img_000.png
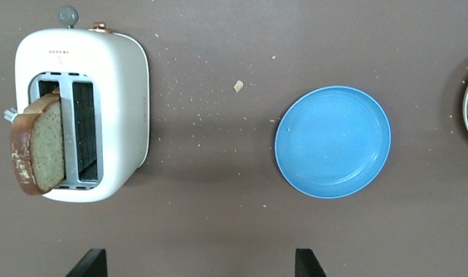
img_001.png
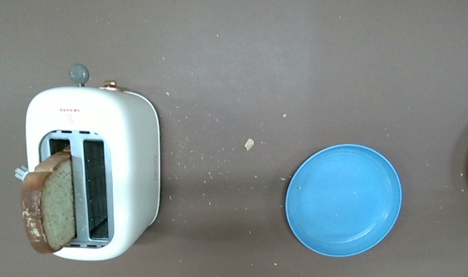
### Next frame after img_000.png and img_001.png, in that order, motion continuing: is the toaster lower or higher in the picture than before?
lower

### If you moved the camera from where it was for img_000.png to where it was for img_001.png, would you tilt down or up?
up

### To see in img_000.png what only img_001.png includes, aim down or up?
up

